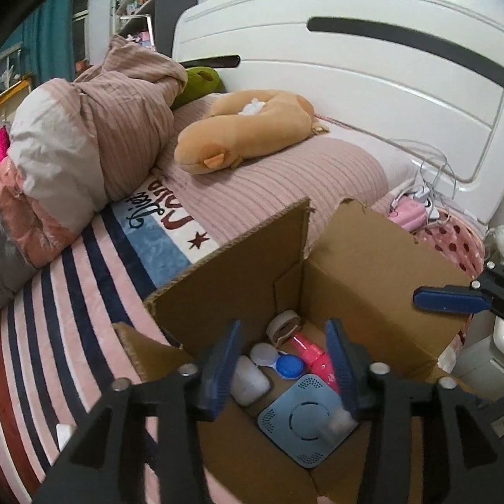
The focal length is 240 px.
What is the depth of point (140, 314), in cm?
28.8
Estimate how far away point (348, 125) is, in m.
0.532
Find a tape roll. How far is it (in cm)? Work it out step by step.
Position in the image: (283, 328)
Opposite edges: (268, 339), (298, 314)
Apparent span = √((298 − 268)² + (339 − 314)²) = 39 px
Actual span ≈ 4.4 cm
Distance from the camera = focal length × actual span / apparent span = 240 × 4.4 / 39 = 27.1 cm
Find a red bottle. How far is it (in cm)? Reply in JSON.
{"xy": [312, 351], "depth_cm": 24.0}
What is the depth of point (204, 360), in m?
0.085
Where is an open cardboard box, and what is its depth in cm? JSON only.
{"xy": [366, 271], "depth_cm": 18.5}
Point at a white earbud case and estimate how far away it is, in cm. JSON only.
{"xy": [248, 382], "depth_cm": 22.1}
